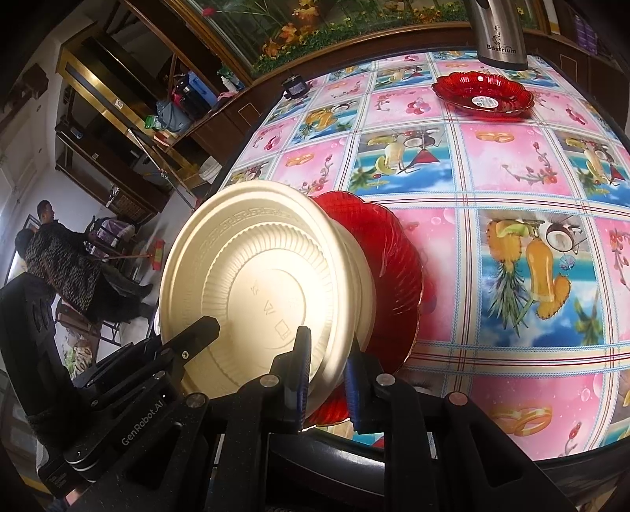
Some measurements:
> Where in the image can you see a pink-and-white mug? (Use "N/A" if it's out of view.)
N/A
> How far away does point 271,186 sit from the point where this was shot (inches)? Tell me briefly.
4.8 inches.
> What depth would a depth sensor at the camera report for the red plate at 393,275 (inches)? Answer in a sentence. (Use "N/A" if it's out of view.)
The depth is 5.9 inches.
